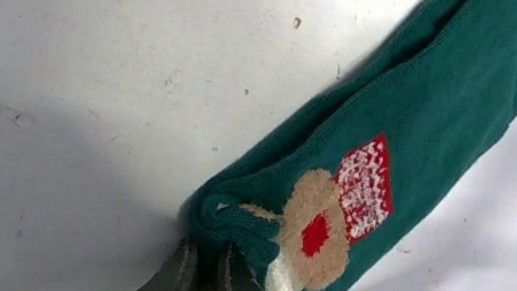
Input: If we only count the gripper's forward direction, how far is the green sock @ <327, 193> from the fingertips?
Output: 20 millimeters
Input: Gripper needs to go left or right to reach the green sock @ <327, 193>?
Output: Right
